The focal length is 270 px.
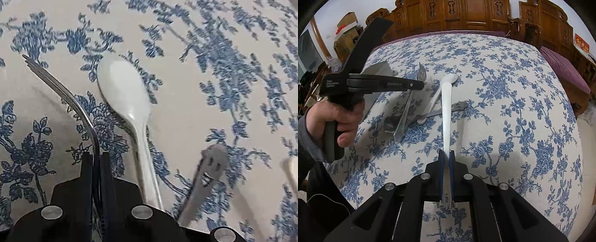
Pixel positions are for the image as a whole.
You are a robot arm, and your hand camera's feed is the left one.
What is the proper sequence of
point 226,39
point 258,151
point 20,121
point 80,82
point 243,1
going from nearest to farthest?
point 20,121 → point 80,82 → point 258,151 → point 226,39 → point 243,1

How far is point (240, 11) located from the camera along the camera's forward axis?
11.25 inches

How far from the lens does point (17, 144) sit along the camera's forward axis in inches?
5.63

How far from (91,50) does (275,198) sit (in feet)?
0.615

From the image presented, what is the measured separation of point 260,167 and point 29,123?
0.572 feet

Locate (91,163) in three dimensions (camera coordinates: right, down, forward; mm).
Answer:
(-25, 19, 113)

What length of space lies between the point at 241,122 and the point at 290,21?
233 mm

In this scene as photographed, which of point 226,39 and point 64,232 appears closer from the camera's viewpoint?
point 64,232

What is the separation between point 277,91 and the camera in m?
0.245

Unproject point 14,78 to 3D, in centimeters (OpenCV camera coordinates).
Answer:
(-8.9, -2.8, 15.9)

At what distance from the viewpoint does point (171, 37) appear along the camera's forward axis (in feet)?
0.736

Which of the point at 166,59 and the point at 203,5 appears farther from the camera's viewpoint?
the point at 203,5

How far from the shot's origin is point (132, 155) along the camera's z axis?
0.546 feet

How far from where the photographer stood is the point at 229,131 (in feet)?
0.663

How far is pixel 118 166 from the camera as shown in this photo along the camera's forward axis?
16.1 cm

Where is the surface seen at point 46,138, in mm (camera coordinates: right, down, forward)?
(-61, 12, 151)

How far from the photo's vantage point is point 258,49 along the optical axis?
0.868 feet

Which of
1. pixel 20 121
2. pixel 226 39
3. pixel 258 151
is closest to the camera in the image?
pixel 20 121

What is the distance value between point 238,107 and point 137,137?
0.103m

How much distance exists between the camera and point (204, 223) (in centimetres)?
16.4

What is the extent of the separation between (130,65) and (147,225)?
0.123 meters

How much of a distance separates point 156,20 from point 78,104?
115 millimetres

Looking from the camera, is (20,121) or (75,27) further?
(75,27)
